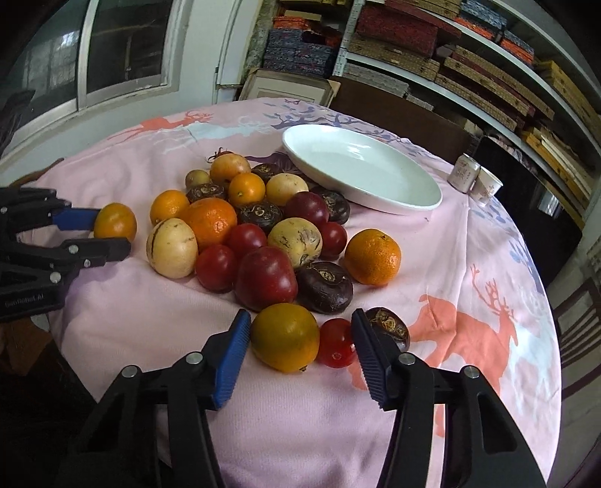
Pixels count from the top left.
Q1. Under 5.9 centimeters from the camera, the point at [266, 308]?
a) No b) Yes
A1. a

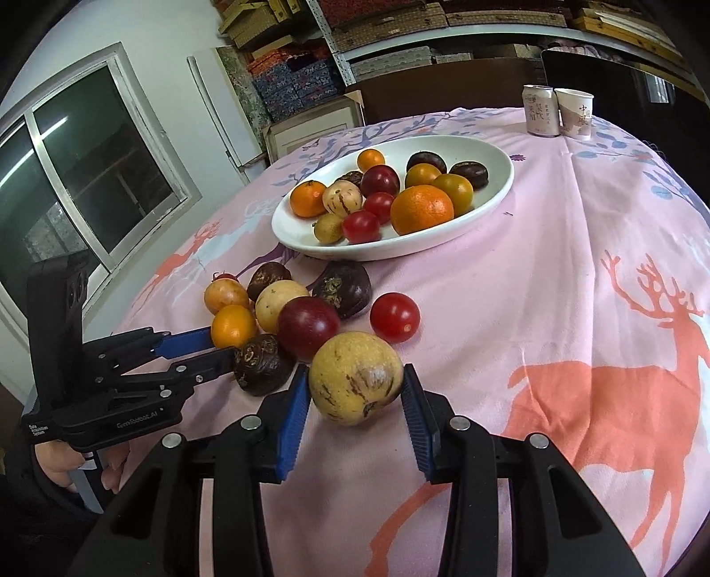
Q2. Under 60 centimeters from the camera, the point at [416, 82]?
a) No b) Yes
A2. a

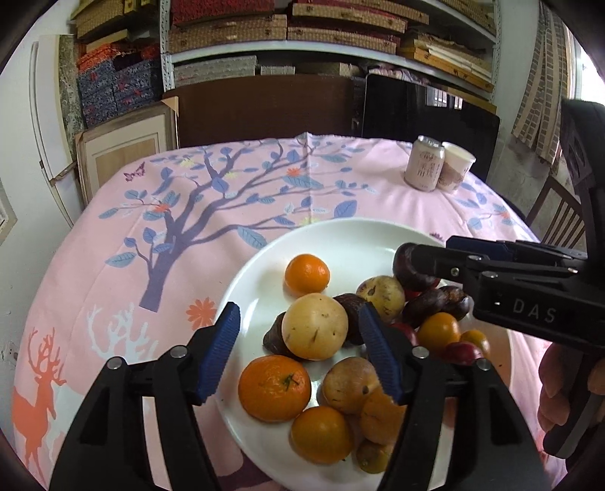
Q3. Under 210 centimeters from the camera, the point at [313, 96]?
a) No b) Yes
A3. b

